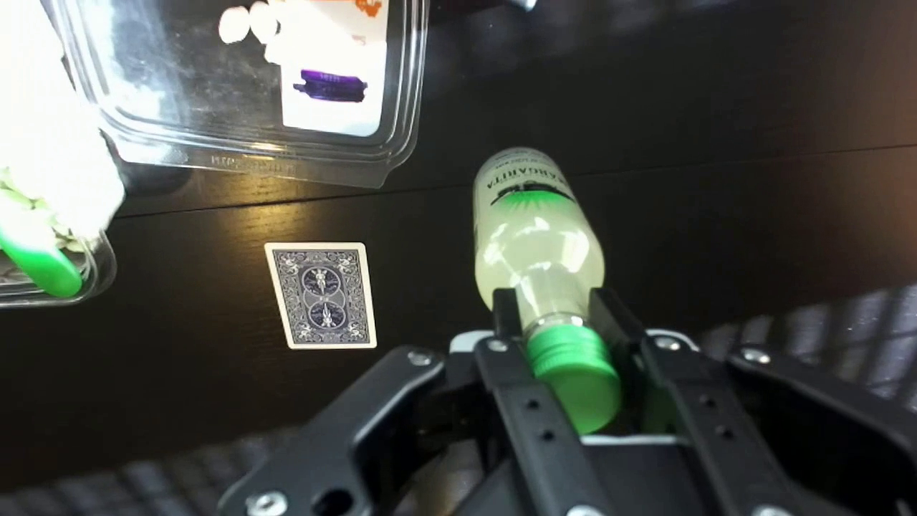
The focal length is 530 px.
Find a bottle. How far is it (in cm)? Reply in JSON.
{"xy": [539, 259], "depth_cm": 18.3}
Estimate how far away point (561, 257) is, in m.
0.183
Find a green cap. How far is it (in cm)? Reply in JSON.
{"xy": [568, 352], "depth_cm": 13.6}
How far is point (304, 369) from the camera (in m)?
0.394
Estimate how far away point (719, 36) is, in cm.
27.2
